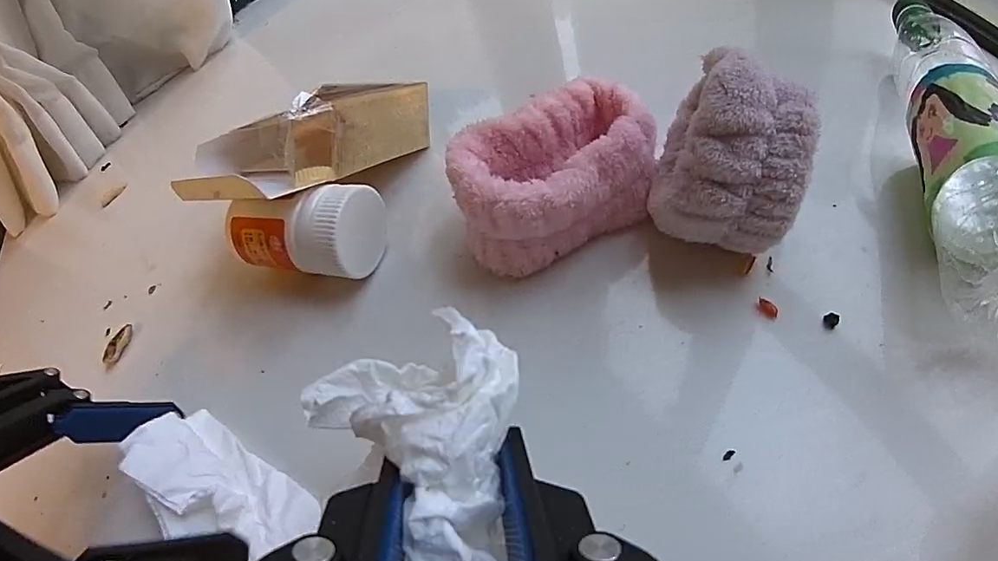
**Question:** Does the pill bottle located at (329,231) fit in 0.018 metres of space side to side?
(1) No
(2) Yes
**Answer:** 1

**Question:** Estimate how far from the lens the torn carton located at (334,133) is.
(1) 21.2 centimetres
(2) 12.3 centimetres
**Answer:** 1

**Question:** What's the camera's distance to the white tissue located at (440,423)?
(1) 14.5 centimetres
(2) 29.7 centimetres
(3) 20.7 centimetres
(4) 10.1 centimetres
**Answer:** 4

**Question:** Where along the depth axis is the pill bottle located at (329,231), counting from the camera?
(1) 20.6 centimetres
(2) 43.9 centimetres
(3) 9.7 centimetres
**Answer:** 1

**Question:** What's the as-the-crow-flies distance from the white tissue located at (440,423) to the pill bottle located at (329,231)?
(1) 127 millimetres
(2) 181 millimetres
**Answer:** 1

